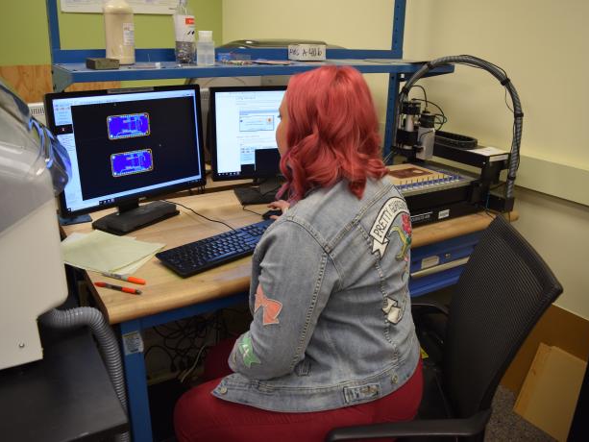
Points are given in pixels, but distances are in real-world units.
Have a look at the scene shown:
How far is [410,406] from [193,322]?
1319 mm

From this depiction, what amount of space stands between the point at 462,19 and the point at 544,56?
15.4 inches

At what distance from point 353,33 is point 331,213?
1.95 metres

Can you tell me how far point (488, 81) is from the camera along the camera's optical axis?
2.06 m

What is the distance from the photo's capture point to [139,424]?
1304 millimetres

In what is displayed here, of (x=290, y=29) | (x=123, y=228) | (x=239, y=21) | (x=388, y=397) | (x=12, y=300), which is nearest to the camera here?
(x=12, y=300)

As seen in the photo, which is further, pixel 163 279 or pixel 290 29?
pixel 290 29

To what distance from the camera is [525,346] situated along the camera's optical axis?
208cm

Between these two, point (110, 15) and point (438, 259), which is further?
point (438, 259)

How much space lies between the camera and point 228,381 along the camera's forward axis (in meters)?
1.15

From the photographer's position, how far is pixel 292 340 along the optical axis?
3.34ft

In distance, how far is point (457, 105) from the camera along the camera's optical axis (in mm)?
2195

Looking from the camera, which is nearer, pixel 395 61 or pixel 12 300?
pixel 12 300

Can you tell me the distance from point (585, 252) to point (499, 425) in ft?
2.30

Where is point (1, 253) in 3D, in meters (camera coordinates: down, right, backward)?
(0.05, -0.46, -0.82)

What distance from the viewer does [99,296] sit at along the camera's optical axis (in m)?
1.23

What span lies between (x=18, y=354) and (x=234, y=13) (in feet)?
11.1

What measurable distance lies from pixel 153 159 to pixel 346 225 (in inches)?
34.3

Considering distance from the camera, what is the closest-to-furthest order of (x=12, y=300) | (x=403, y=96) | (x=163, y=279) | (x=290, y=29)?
(x=12, y=300) < (x=163, y=279) < (x=403, y=96) < (x=290, y=29)

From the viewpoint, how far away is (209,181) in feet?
7.14

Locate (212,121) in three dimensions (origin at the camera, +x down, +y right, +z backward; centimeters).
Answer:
(-34, -28, -178)

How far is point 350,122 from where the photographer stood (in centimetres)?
106

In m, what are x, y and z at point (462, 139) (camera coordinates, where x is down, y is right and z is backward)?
(-0.30, 0.62, -1.96)
